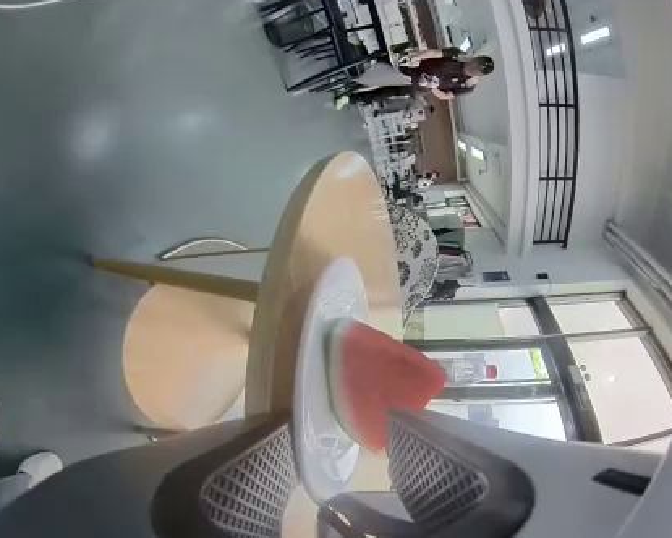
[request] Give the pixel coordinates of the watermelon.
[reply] (376, 380)
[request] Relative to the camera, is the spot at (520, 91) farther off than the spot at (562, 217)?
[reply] No
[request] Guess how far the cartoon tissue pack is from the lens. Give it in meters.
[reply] I can't find the cartoon tissue pack in this picture.
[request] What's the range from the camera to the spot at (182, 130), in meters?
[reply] That's 0.77 meters.
